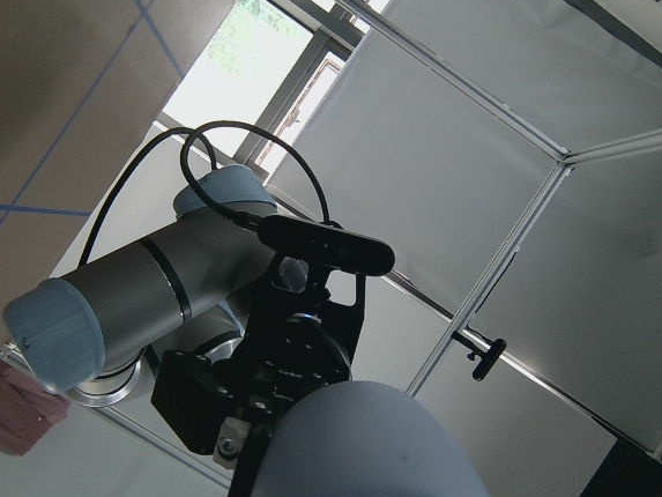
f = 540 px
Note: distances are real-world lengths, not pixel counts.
Measured point to point, the spot at pixel (461, 34) and the spot at pixel (570, 299) are 1.40 metres apart.
Taking depth into account, the spot at pixel (322, 488) and the spot at pixel (388, 124) are 2.49 metres apart.
Measured from the camera, the spot at pixel (322, 488) is 0.17 metres away.
Comparing how far the spot at pixel (388, 124) and the spot at pixel (545, 200) are from the camera, the nearer is the spot at pixel (545, 200).
The scene depth at the spot at pixel (570, 299) is 2.68 metres.
The spot at pixel (474, 43) and the spot at pixel (378, 197) sit about 0.87 metres from each other.
In this image, the depth of the spot at pixel (474, 43) is roughly 2.59 metres.
The spot at pixel (378, 197) has a depth from the camera of 2.58 metres.
